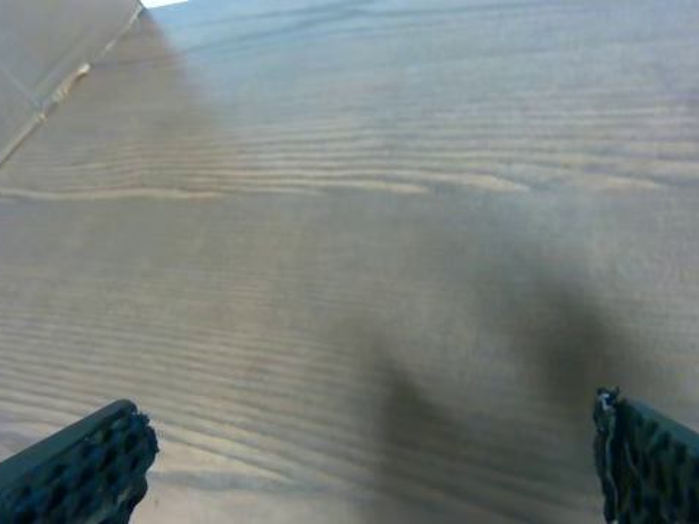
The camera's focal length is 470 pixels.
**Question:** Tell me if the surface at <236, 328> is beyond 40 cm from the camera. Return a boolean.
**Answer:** False

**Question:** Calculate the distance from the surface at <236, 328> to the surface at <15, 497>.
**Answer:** Around 22.3 cm.

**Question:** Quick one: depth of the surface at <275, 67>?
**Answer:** Around 45.9 cm.

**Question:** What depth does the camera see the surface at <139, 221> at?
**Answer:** Around 38.2 cm.

